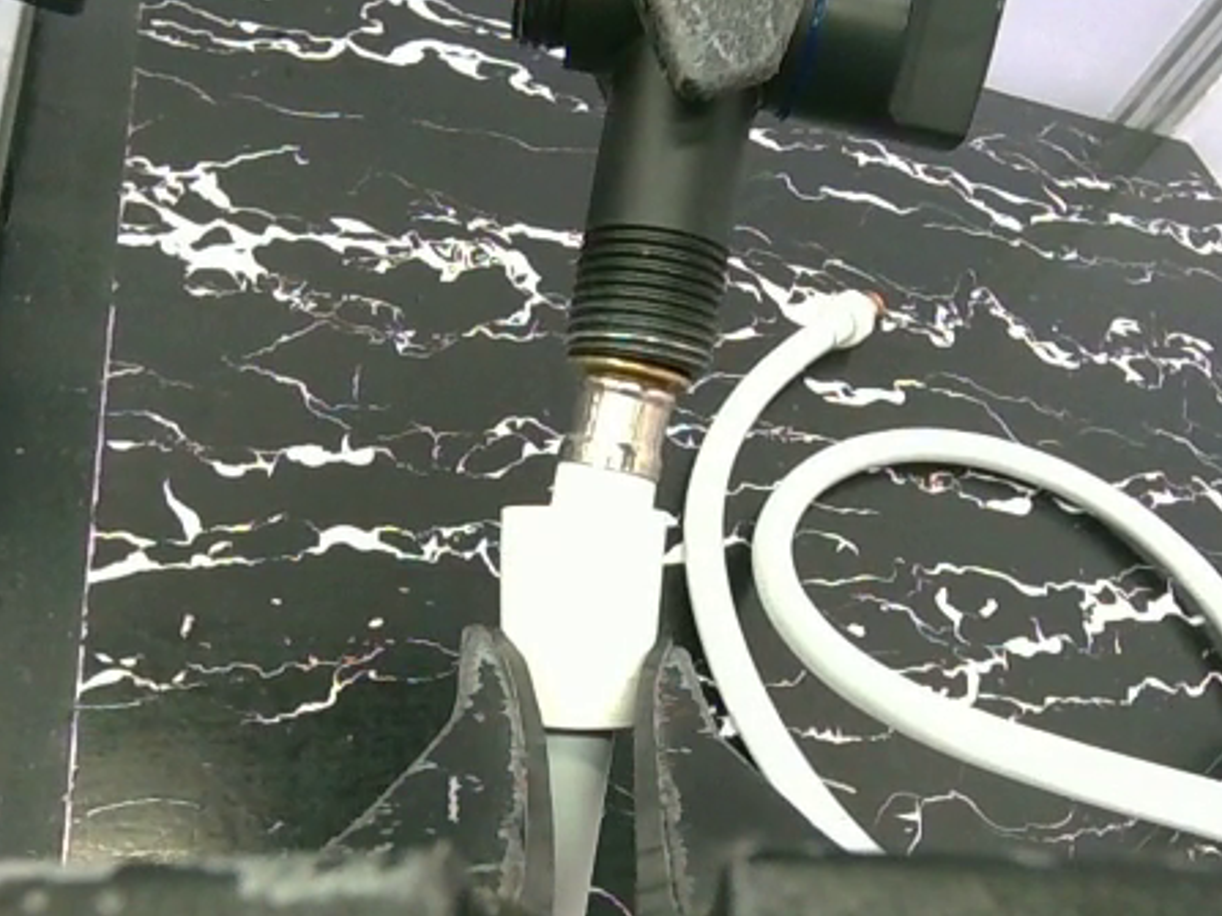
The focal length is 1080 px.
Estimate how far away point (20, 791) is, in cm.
27.1
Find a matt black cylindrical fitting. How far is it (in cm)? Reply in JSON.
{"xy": [649, 280], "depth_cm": 13.6}
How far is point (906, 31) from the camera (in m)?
0.136
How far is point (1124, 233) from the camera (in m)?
0.661
